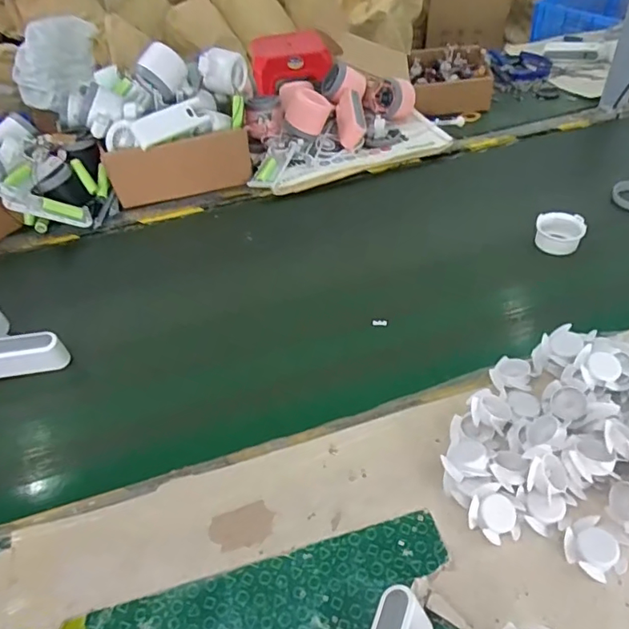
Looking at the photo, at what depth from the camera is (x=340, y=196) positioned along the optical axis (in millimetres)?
743

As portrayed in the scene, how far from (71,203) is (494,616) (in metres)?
0.688

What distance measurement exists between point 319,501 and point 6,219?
58.1 cm

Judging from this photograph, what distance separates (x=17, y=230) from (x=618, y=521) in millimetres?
751

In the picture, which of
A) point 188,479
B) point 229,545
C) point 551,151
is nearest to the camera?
point 229,545

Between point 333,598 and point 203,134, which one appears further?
point 203,134

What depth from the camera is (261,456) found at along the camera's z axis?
440 millimetres

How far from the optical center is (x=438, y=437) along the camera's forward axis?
434mm

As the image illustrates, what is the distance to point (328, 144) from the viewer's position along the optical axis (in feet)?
2.648

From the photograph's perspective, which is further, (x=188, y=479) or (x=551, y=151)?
(x=551, y=151)

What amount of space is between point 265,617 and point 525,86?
0.938 meters

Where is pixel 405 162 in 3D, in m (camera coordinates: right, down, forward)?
(0.136, -0.227, 0.792)

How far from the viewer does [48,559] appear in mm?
389

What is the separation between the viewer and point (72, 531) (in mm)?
402

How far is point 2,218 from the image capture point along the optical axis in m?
0.706

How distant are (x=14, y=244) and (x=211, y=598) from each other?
1.779ft

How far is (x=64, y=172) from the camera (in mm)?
725

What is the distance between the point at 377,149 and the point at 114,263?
1.362 ft

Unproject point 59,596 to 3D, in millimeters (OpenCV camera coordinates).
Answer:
(-180, 199, 370)

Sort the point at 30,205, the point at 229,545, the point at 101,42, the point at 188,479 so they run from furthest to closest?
1. the point at 101,42
2. the point at 30,205
3. the point at 188,479
4. the point at 229,545

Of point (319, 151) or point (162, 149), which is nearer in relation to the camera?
point (162, 149)

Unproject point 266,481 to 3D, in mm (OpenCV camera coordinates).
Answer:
(-38, 134, 420)

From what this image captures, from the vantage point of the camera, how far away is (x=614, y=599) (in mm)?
337
